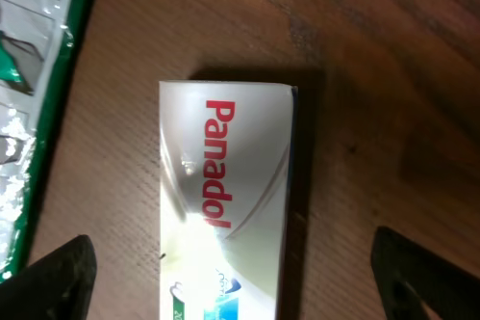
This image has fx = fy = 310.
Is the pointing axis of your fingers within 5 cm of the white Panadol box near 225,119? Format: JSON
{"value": true}
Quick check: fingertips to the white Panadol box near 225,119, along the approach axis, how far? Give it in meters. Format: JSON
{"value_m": 0.032}
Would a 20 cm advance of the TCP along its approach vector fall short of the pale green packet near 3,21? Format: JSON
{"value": false}
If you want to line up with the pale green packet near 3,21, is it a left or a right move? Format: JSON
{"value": "left"}
